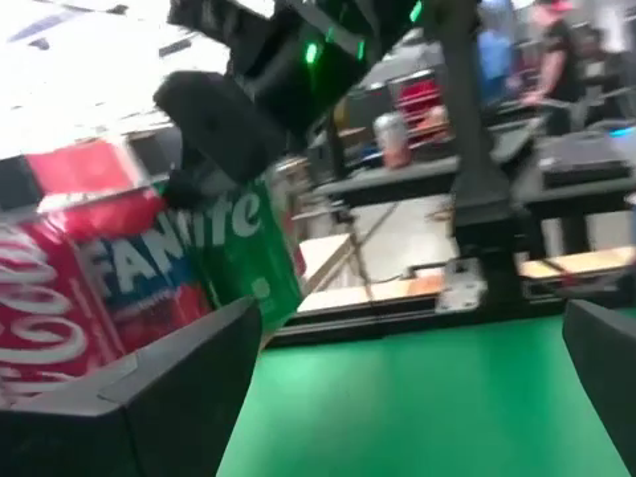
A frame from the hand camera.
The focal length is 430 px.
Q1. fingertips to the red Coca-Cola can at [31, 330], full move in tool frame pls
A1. Left 147 millimeters, down 36 millimeters and forward 50 millimeters.

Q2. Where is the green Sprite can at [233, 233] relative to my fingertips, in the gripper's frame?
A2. Left 108 millimeters, down 40 millimeters and forward 182 millimeters.

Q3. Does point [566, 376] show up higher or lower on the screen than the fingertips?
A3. Lower.

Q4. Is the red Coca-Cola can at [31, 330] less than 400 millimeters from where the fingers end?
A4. Yes.

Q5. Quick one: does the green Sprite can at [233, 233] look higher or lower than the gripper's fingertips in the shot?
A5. Higher.

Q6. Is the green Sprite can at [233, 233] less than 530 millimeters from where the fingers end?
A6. Yes.

